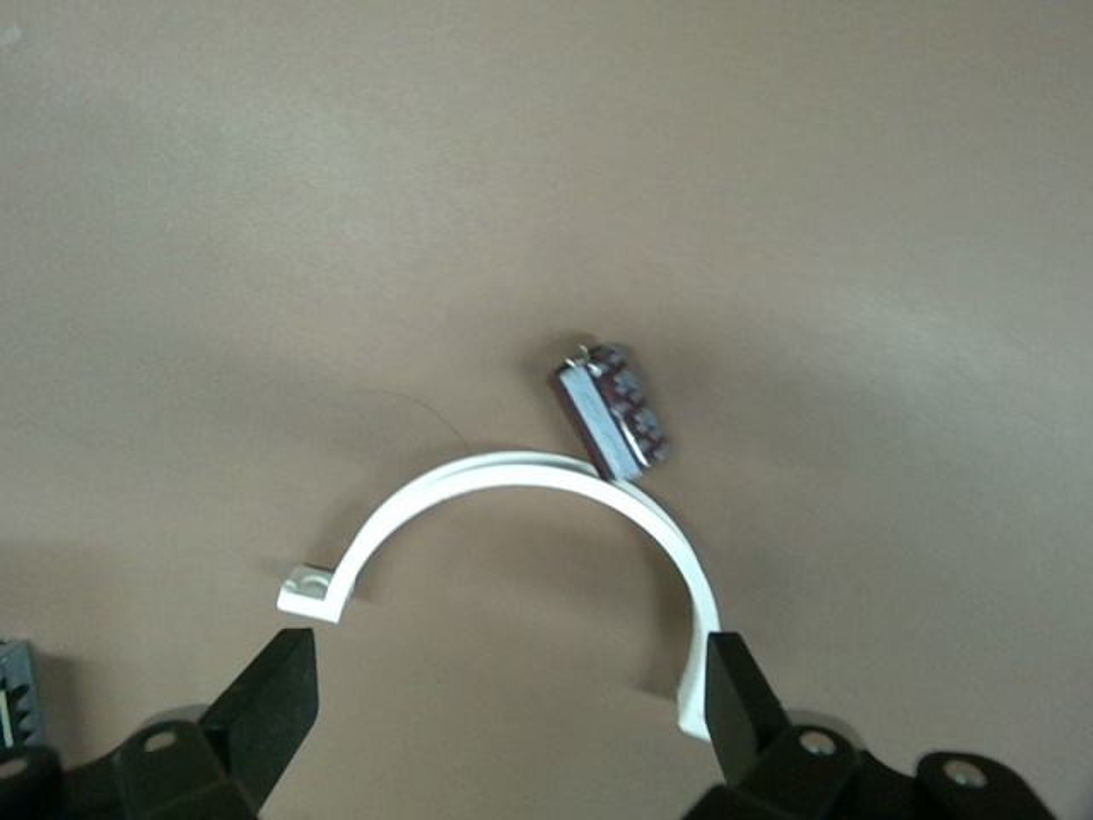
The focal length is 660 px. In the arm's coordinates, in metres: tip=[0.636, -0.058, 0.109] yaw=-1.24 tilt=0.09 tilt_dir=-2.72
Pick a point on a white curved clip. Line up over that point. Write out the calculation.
White curved clip: pixel (513, 479)
Where the gripper would land: (525, 515)
Gap right in the image ≈ -0.003 m
Gap up in the image ≈ 0.022 m
Image right, in the arm's axes = (cos(yaw), sin(yaw)) = (cos(-1.24), sin(-1.24)) = (0.325, -0.946)
Image up, in the arm's axes = (-sin(yaw), cos(yaw)) = (0.946, 0.325)
Move = gap right × image right + gap up × image up = -0.003 × (0.325, -0.946) + 0.022 × (0.946, 0.325) = (0.020, 0.010) m
Goal = tip + move = (0.636, -0.058) + (0.020, 0.010) = (0.656, -0.048) m
Distance to move = √(0.020² + 0.010²) = 0.022 m
Already lined up (within 0.02 m)? 0.022 ≥ 0.02, so no
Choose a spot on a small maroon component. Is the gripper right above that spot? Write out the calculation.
Small maroon component: pixel (605, 410)
Where the gripper would land: (525, 515)
Gap right in the image ≈ 0.032 m
Gap up in the image ≈ 0.049 m
Image right, in the arm's axes = (cos(yaw), sin(yaw)) = (cos(-1.24), sin(-1.24)) = (0.325, -0.946)
Image up, in the arm's axes = (-sin(yaw), cos(yaw)) = (0.946, 0.325)
Move = gap right × image right + gap up × image up = 0.032 × (0.325, -0.946) + 0.049 × (0.946, 0.325) = (0.057, -0.014) m
Goal = tip + move = (0.636, -0.058) + (0.057, -0.014) = (0.693, -0.072) m
Distance to move = √(0.057² + (-0.014)²) = 0.059 m
Lined up (within 0.02 m)? 0.059 ≥ 0.02, so no
